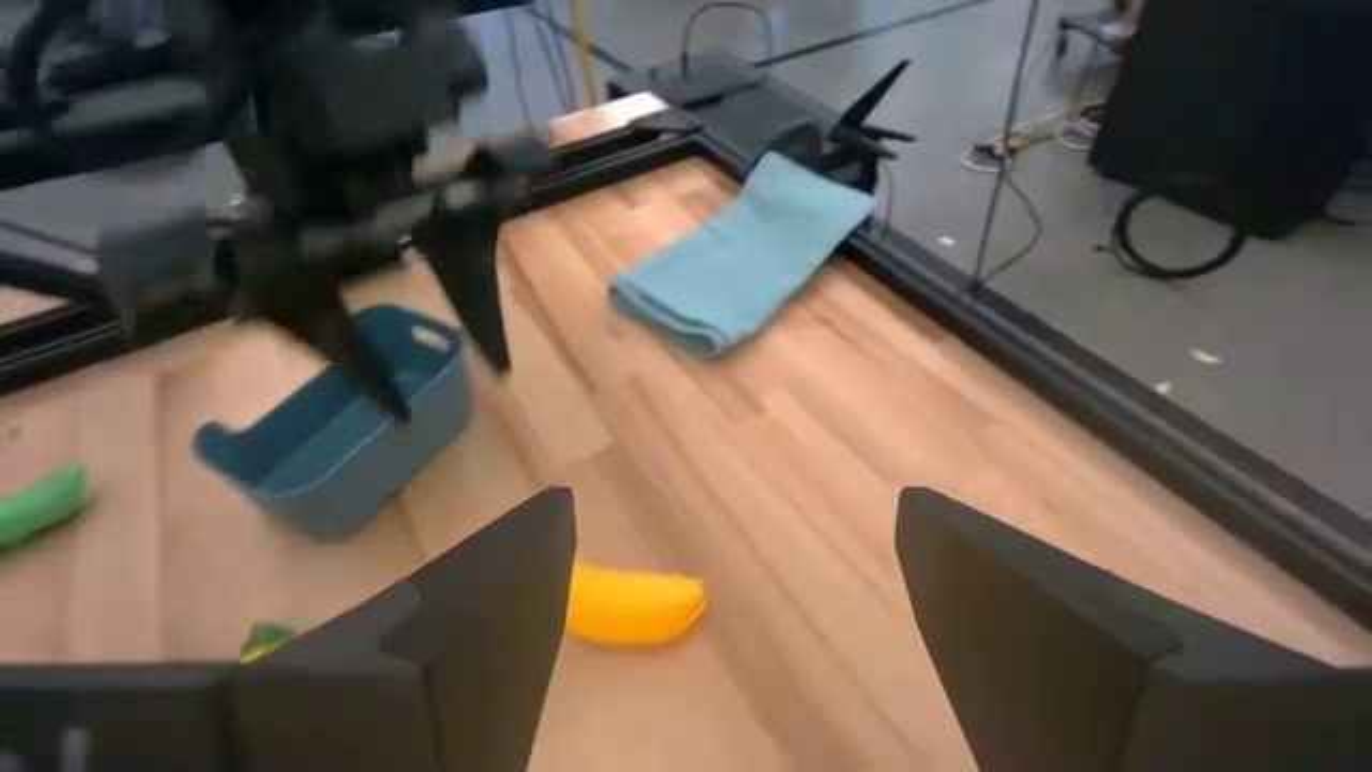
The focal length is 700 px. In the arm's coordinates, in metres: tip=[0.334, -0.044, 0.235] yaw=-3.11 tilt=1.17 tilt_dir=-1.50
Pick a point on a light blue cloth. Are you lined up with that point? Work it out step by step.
Light blue cloth: at (708, 290)
Where the gripper would land, going straight down: below the picture
Error right in the picture ≈ -0.011 m
Error up in the picture ≈ 0.379 m
Picture right, in the arm's axes = (cos(yaw), sin(yaw)) = (cos(-3.11), sin(-3.11)) = (-1.000, -0.032)
Picture up, in the arm's axes = (-sin(yaw), cos(yaw)) = (0.032, -1.000)
Move = error right · picture right + error up · picture up = -0.011 · (-1.000, -0.032) + 0.379 · (0.032, -1.000) = (0.023, -0.379) m
New position = tip + move = (0.334, -0.044) + (0.023, -0.379) = (0.357, -0.423) m
Distance to move = √(0.023² + (-0.379)²) = 0.380 m
Lined up (within 0.02 m)? 0.380 ≥ 0.02, so no
